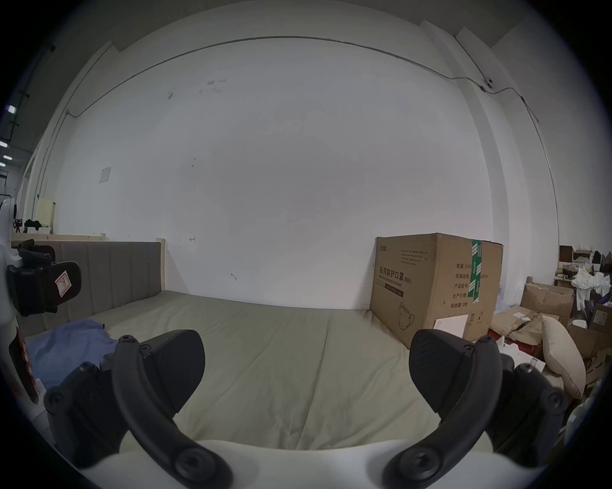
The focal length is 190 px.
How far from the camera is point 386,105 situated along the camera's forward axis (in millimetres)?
1180

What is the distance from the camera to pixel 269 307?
42.75 inches

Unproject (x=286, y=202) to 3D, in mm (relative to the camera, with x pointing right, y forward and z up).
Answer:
(-127, 1165, 274)

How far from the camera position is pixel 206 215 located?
1138mm

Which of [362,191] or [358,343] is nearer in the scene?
[358,343]

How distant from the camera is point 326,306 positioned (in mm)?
1175

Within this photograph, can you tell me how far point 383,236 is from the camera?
1188 mm

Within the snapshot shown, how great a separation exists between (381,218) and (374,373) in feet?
3.180

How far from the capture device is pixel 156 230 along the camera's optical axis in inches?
43.86

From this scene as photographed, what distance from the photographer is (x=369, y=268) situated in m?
1.192

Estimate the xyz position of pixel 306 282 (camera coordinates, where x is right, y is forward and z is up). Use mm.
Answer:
(1, 1170, -244)

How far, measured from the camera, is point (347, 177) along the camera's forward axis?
3.877 feet

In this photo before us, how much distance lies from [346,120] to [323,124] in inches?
7.22

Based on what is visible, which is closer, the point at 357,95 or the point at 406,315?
the point at 406,315

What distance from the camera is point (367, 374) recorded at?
1.587 feet

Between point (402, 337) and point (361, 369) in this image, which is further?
point (402, 337)

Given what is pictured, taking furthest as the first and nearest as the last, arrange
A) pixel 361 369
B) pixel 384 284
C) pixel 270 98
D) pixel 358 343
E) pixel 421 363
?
pixel 270 98, pixel 384 284, pixel 358 343, pixel 361 369, pixel 421 363

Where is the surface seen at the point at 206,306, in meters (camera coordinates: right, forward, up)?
(-0.583, 0.948, -0.366)

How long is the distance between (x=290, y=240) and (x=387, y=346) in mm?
816

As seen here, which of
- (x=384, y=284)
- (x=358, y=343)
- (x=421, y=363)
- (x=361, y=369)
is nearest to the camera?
(x=421, y=363)

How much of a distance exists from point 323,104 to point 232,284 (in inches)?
59.16

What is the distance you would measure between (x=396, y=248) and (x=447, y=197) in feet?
2.759

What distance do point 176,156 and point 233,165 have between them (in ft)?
1.782
